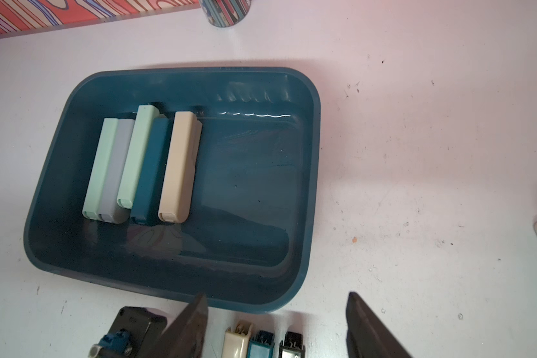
Input: What side-to-side motion aligns the claw with the dark teal storage box at 236,255, in centimetres? Return JSON. Positive means right.
Output: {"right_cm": -5.9}
Input: What advance is still needed to bring the fingertips level with the dark teal storage box at 236,255, in centimetres? Return JSON.
Output: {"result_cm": 15.1}
